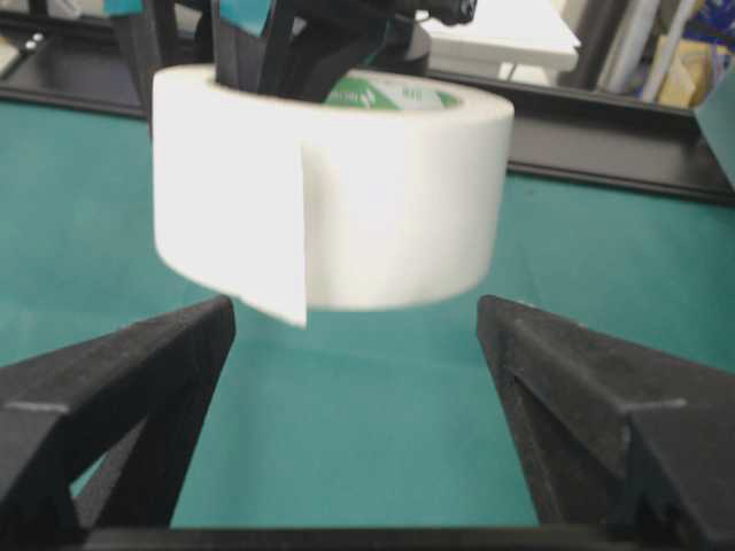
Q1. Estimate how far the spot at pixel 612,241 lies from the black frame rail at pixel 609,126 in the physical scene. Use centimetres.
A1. 22.1 centimetres

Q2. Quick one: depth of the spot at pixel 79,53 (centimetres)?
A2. 74.3 centimetres

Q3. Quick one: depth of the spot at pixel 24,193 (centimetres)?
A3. 54.7 centimetres

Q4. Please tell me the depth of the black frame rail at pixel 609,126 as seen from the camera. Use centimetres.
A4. 77.4 centimetres

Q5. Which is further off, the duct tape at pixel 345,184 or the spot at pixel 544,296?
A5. the spot at pixel 544,296

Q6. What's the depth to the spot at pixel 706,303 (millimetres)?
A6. 556 millimetres

